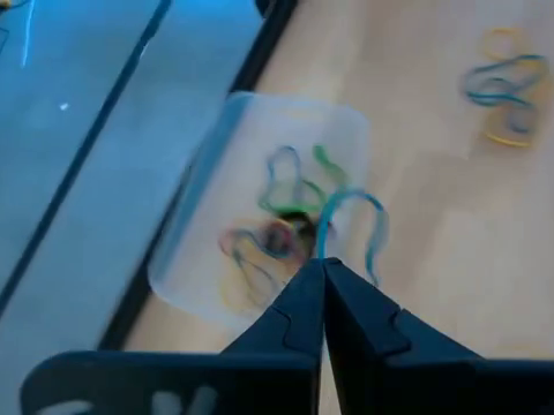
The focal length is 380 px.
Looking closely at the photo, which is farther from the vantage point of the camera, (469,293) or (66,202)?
(66,202)

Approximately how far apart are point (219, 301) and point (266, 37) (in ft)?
1.020

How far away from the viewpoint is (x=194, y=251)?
39.6cm

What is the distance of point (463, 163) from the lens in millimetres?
338

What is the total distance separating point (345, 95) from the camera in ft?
1.300

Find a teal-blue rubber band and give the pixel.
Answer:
(351, 206)

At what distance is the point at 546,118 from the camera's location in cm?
32.8

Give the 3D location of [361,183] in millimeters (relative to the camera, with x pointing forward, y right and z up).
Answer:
(362, 82, 23)

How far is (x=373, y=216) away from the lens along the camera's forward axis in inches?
13.74

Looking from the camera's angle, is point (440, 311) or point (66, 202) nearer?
point (440, 311)

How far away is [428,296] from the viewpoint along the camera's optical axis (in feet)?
1.030

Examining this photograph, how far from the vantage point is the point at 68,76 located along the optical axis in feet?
2.041

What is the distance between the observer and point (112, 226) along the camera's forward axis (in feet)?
1.445

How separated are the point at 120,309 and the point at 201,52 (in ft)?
1.078

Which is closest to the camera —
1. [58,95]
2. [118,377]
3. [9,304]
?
[118,377]

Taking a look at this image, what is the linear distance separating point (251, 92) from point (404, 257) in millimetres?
251

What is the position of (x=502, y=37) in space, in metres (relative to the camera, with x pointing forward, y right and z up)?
(0.363, 0.219, 0.166)

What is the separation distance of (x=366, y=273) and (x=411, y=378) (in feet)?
0.976
